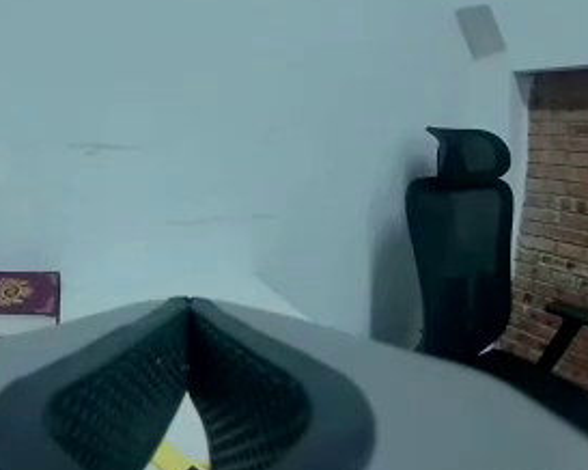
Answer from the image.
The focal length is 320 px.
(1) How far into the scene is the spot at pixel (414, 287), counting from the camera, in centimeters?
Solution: 135.1
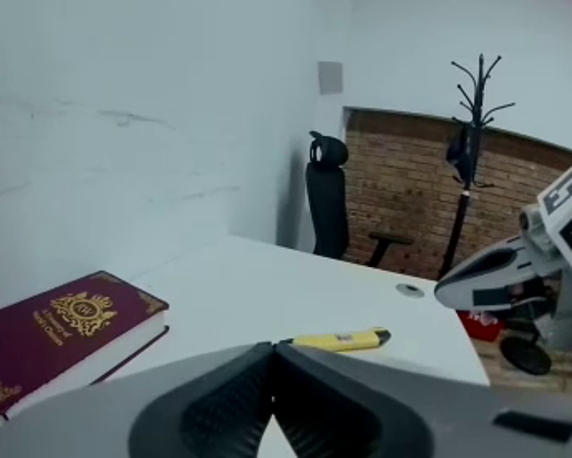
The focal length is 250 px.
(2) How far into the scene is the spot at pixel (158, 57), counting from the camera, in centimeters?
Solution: 37.0
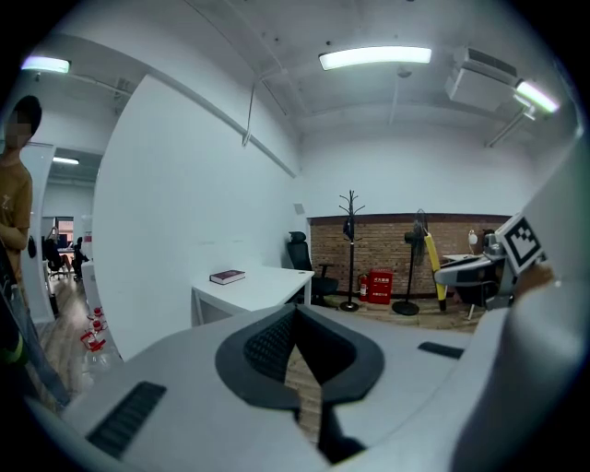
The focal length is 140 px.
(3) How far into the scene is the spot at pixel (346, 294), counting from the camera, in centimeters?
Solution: 243.5
